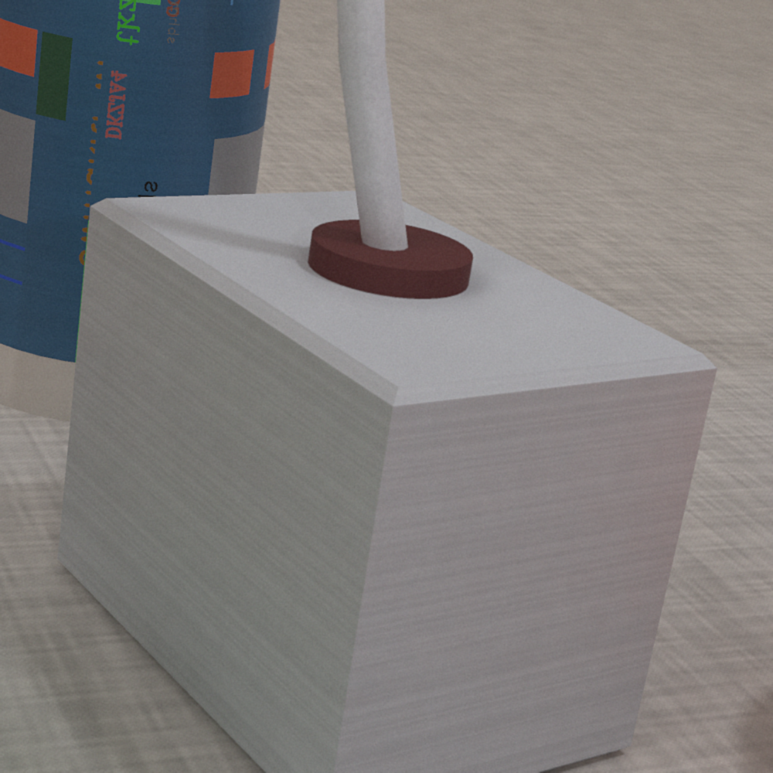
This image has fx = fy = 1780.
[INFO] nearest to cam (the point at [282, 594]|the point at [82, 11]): the point at [282, 594]
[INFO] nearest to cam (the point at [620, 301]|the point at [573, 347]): the point at [573, 347]
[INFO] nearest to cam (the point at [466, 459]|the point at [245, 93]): the point at [466, 459]
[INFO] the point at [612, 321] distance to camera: 300 mm
